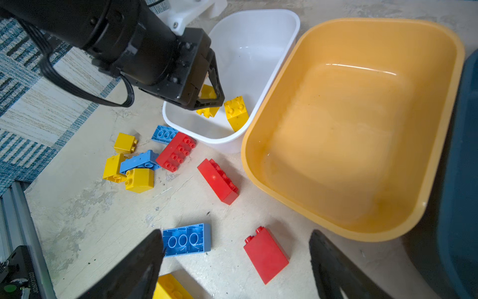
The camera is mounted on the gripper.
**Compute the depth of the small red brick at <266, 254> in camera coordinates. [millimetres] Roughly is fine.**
180 millimeters

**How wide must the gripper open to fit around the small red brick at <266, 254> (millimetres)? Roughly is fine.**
35 millimeters

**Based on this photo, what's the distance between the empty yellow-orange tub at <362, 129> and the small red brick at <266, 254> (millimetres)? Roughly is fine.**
194 millimeters

